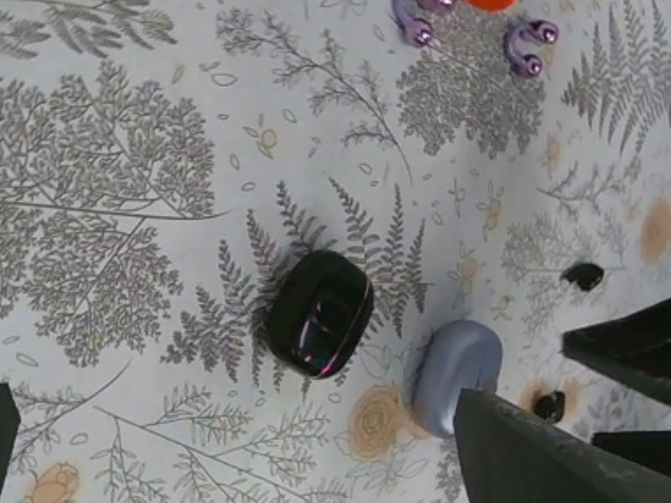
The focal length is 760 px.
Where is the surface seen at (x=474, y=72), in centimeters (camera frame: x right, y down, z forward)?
(6.8, -8.9, 39.9)

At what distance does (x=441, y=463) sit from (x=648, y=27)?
1.002ft

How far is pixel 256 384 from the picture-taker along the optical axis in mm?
327

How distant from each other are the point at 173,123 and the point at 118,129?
23 mm

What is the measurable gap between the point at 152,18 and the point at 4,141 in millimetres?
70

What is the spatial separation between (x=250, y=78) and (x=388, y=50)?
8.0 cm

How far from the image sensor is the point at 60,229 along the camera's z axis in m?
0.255

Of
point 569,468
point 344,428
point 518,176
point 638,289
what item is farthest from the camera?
point 638,289

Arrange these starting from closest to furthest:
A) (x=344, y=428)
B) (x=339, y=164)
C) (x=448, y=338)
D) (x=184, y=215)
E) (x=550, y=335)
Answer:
1. (x=184, y=215)
2. (x=339, y=164)
3. (x=344, y=428)
4. (x=448, y=338)
5. (x=550, y=335)

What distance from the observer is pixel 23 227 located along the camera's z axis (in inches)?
9.66

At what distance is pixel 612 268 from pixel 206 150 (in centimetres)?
33.7

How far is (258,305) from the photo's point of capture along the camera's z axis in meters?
0.322

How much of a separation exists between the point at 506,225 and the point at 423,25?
13.5 cm

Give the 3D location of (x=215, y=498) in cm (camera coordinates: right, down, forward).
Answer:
(-5.3, 10.8, 32.1)

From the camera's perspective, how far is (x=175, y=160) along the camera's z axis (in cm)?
28.3

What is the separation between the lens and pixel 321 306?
0.318m

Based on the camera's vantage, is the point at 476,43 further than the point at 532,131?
No

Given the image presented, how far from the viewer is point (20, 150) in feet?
0.792

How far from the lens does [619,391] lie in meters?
0.572

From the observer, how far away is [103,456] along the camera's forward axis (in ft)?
0.912

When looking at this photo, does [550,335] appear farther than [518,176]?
Yes

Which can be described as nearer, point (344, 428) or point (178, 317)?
point (178, 317)

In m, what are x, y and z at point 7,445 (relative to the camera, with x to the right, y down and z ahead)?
(-0.063, 0.037, 0.137)
